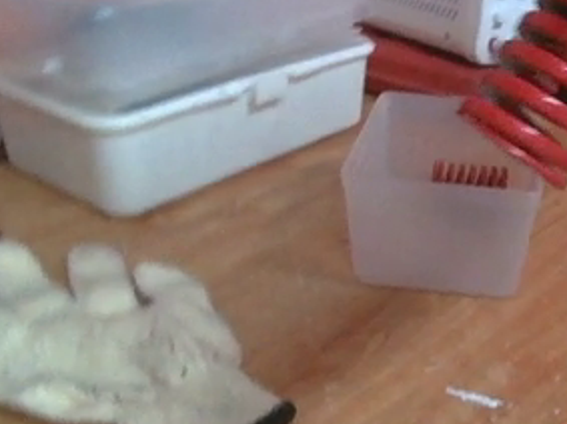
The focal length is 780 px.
<question>Estimate the distance from the camera to point (189,327). [centimetres] Roughly is fine.</question>
<answer>40 centimetres.</answer>
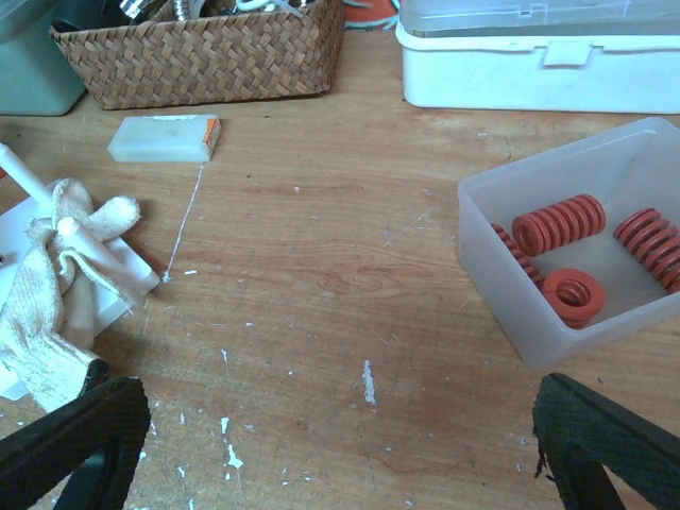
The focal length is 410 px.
<question>Estimate the distance from the camera to point (197,409). [centimetres] Roughly is fine.</question>
<answer>25 centimetres.</answer>
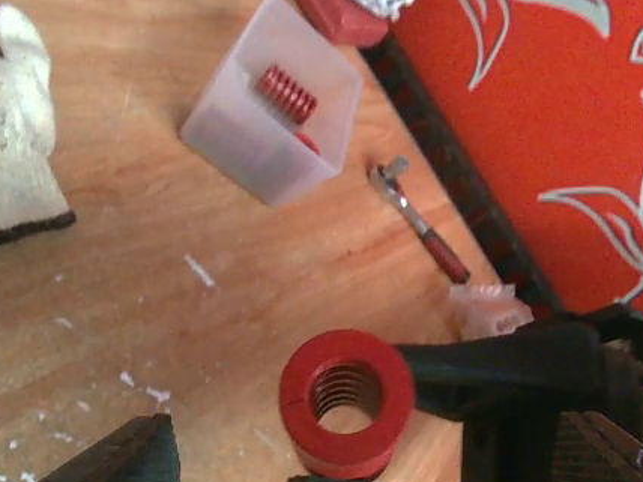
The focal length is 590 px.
<question>Estimate the distance from the camera to point (11,182). [centimetres] Roughly is fine.</question>
<answer>32 centimetres.</answer>
